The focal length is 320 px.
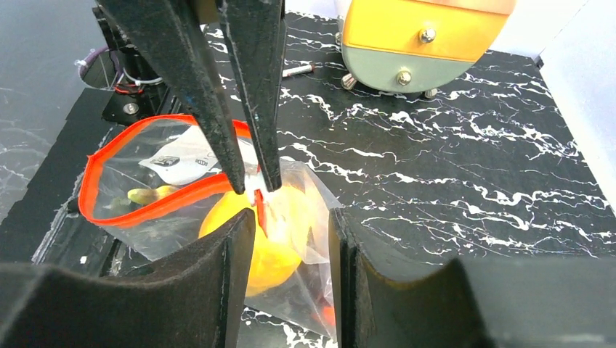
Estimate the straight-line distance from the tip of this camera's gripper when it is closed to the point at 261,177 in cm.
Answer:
2.5

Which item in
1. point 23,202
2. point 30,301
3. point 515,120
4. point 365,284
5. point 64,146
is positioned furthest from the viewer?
point 515,120

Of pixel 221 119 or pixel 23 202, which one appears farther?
pixel 23 202

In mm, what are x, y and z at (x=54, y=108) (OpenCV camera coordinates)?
(-349, -95, 429)

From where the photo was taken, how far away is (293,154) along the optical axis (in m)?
0.457

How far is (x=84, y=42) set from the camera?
50.6 cm

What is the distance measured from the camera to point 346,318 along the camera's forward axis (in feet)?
0.314

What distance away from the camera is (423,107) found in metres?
0.559

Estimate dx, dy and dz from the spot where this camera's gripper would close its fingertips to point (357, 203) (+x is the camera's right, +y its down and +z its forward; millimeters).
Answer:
(75, 19, 282)

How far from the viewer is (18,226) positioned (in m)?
0.341

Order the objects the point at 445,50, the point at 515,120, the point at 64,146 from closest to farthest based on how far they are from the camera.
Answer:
the point at 64,146 < the point at 445,50 < the point at 515,120

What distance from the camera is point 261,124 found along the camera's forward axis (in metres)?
0.112

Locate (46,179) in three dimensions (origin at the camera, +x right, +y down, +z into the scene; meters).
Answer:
(-0.313, 0.003, 0.373)

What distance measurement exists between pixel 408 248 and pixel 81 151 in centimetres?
43.9

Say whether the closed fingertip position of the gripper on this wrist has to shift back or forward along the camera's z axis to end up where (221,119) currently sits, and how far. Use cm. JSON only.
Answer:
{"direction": "back", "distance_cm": 4.0}

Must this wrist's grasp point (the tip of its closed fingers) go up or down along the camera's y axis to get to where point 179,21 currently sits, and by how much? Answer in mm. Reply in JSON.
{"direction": "up", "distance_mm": 60}

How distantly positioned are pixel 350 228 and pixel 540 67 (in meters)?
0.869

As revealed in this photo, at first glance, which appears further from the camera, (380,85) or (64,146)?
(380,85)

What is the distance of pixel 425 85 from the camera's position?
52.4 cm

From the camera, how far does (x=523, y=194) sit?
0.492 metres

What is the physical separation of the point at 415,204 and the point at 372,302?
1.340ft

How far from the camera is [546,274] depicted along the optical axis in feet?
0.111

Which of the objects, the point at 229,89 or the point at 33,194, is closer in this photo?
the point at 33,194

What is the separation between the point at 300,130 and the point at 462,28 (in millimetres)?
268

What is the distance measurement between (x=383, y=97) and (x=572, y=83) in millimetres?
424

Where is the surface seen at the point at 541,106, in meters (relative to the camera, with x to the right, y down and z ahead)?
(0.466, -0.141, 0.623)

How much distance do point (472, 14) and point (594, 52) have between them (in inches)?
15.22
